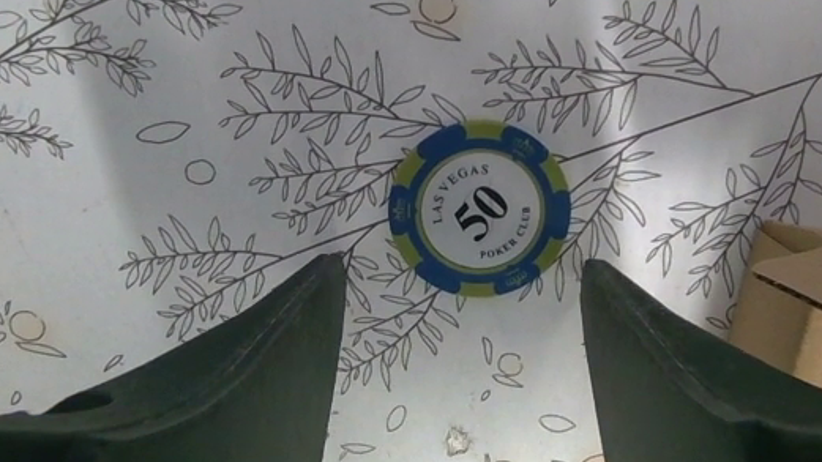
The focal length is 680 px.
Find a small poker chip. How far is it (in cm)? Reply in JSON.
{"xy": [480, 193], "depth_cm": 14.9}
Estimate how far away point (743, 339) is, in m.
0.159
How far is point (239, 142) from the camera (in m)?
0.146
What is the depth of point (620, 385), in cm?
11.0
